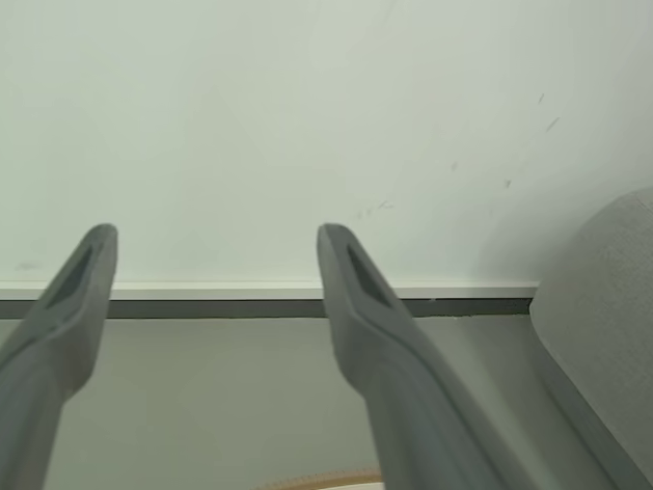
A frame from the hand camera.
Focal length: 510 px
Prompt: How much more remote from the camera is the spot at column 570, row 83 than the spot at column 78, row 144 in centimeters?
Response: 14.1 centimetres

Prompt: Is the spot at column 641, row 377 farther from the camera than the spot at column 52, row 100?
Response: yes

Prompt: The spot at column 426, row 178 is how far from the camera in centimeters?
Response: 72.8 centimetres

